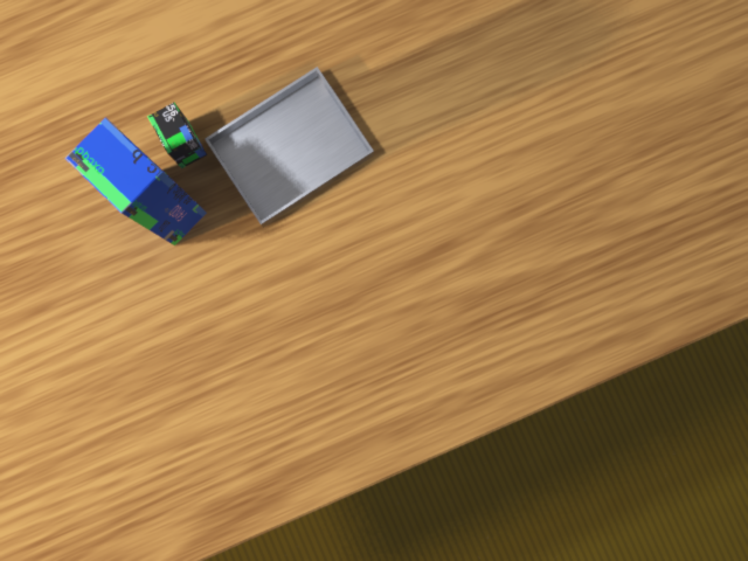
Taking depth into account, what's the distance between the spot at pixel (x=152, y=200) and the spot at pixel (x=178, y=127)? 9.9 centimetres.
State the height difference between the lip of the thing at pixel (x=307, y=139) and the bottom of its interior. 1.5 centimetres.
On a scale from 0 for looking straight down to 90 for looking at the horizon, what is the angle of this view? 5 degrees.
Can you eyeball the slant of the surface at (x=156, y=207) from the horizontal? 90 degrees.
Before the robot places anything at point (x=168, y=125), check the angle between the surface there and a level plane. 0 degrees.
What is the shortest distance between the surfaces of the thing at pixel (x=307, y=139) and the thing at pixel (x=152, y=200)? 3.0 centimetres.
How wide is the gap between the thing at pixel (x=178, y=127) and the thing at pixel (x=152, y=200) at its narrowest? 1.1 centimetres.
